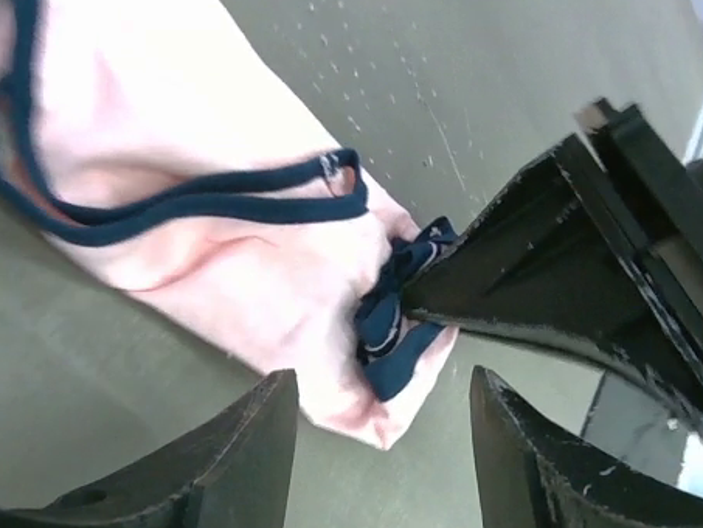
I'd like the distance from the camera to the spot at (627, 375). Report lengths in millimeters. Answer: 165 millimeters.
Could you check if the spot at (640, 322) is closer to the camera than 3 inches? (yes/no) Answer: No.
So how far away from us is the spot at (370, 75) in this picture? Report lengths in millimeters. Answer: 260 millimeters.
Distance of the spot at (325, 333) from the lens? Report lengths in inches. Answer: 8.1 inches.
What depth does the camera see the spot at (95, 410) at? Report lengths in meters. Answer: 0.167 meters.
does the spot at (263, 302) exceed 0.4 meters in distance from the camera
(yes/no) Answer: No.
